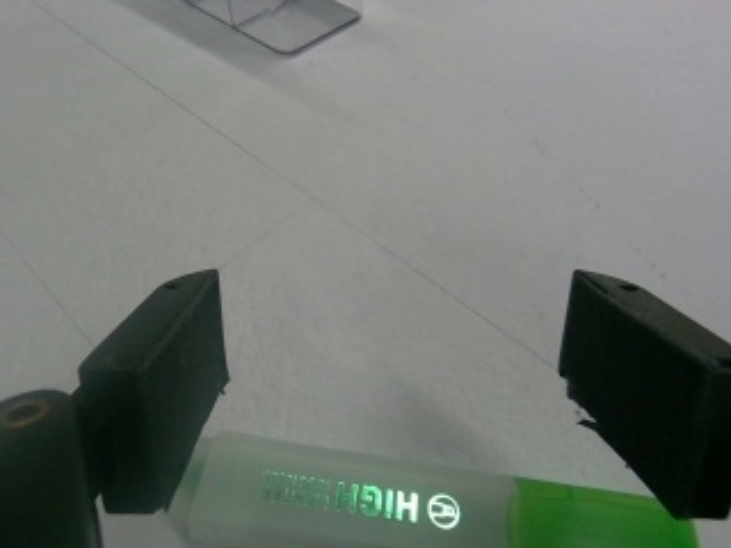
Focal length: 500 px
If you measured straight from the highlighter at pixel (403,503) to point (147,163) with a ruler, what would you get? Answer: 168 mm
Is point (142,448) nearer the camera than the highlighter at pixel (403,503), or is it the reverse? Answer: Point (142,448)
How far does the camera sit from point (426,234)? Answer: 182 mm
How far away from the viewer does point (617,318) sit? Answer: 83 mm
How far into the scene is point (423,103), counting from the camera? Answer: 228 mm
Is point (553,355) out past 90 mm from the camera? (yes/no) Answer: Yes
